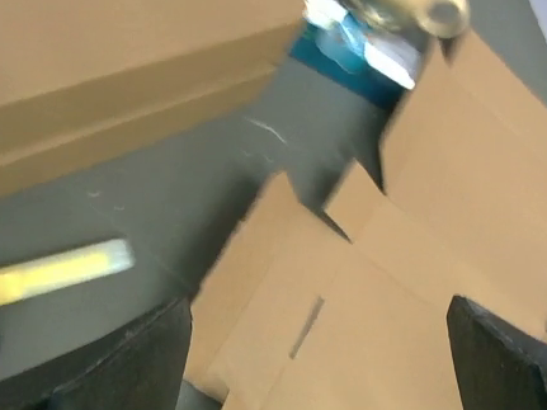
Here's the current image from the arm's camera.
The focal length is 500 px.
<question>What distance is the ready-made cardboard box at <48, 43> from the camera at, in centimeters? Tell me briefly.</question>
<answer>Estimated at 25.2 centimetres.</answer>
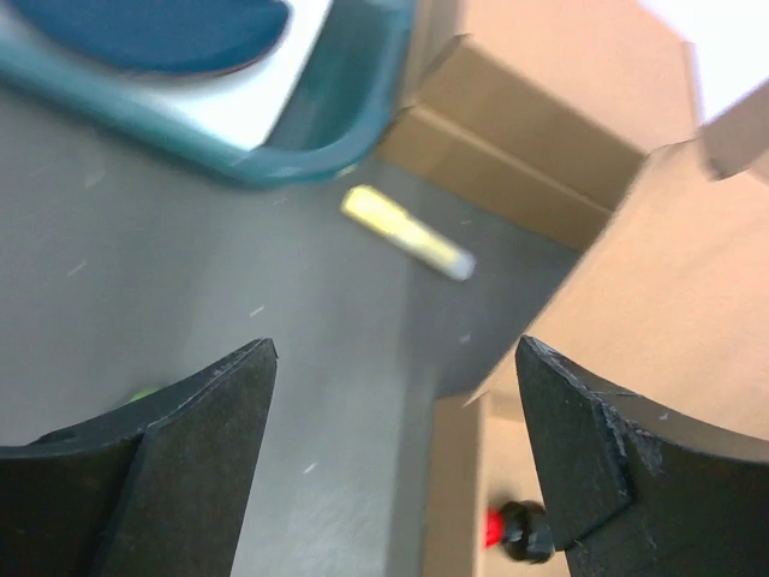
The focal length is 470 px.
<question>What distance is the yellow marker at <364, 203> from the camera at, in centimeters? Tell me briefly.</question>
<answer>Estimated at 35.7 centimetres.</answer>
